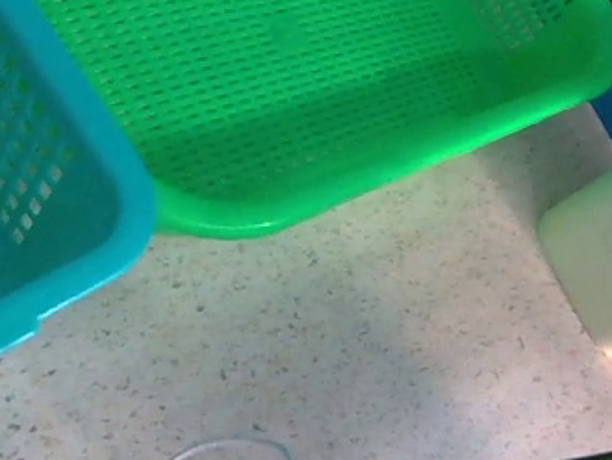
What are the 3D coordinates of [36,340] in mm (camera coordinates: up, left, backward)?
(-51, 123, -343)

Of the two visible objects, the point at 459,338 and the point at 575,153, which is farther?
the point at 575,153

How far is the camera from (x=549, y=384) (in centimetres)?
45.5

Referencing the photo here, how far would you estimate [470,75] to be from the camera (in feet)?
1.729

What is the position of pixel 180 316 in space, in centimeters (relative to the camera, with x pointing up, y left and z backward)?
(-4.4, 6.3, -37.5)

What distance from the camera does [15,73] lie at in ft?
0.953

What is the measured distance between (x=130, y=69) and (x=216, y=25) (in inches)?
2.56

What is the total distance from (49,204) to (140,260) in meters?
0.079

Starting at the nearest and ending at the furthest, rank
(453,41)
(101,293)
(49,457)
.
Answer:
(49,457) → (101,293) → (453,41)

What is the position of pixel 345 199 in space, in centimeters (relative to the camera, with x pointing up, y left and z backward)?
(1.4, -1.8, -32.6)

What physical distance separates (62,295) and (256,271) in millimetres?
163

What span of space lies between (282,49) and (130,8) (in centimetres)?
9.2

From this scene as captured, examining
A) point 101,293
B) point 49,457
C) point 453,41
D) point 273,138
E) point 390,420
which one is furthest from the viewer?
point 453,41

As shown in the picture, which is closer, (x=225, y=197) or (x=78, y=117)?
(x=78, y=117)

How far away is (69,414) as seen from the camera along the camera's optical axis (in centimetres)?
33.6

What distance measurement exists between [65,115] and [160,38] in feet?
0.551

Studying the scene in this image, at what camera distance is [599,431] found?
1.500 ft

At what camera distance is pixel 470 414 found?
42.2cm

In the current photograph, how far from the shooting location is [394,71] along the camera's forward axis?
495mm

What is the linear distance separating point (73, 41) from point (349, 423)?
256 millimetres

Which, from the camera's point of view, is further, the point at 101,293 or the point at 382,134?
the point at 382,134

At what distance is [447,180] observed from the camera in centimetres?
48.5

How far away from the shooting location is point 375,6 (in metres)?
0.513
